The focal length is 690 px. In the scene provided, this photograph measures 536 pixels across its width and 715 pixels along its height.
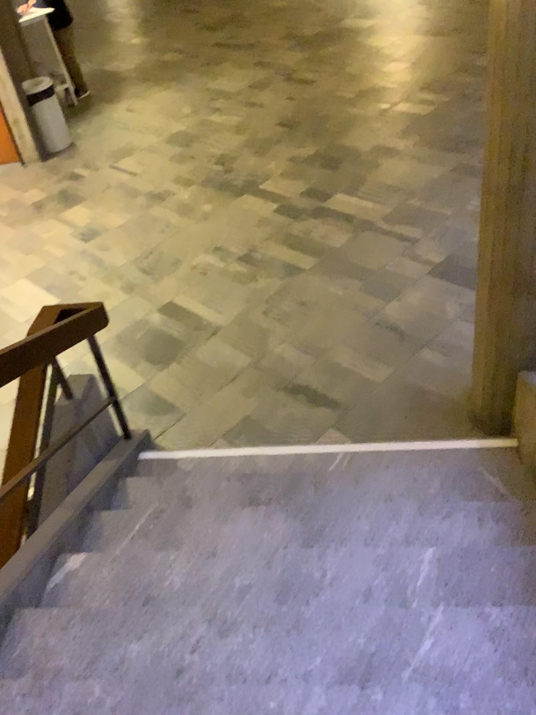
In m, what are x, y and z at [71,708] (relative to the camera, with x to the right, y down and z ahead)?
(-0.54, 0.97, 1.91)

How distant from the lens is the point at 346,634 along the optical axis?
2124 mm

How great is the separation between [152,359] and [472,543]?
8.40 ft

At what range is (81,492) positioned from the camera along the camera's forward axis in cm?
316

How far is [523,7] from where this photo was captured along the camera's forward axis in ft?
7.58

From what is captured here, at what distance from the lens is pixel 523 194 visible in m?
2.70

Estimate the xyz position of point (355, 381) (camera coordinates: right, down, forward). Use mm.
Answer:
(525, 146, 4125)

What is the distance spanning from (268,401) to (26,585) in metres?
1.92

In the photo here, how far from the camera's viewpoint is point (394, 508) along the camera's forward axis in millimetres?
2925

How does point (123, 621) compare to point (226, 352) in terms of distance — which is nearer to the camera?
point (123, 621)

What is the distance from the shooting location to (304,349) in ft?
14.6

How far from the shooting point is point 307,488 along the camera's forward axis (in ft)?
10.4

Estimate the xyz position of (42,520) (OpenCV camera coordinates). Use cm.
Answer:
(-95, 69, 291)

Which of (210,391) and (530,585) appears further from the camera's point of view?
(210,391)

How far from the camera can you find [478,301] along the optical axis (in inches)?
122

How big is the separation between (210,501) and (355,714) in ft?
4.76

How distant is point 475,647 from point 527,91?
6.16 ft

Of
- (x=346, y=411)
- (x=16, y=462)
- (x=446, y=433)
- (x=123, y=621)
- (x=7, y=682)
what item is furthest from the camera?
(x=346, y=411)

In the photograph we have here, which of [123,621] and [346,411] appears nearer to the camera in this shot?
[123,621]

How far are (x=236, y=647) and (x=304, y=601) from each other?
0.30m

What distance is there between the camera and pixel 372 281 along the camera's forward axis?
16.2ft

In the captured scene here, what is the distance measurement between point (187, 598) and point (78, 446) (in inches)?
55.3

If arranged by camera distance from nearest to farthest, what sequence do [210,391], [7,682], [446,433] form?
[7,682] → [446,433] → [210,391]
